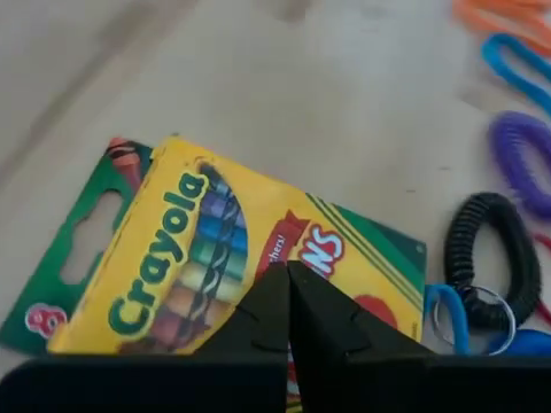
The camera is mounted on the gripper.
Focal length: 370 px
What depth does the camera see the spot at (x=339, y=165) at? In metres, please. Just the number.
0.145
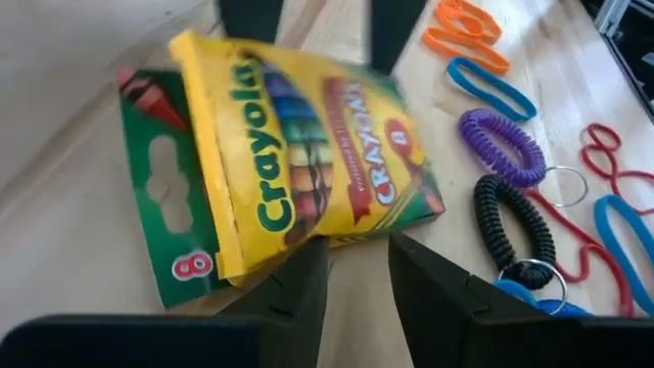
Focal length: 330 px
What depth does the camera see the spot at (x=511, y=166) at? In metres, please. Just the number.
0.183
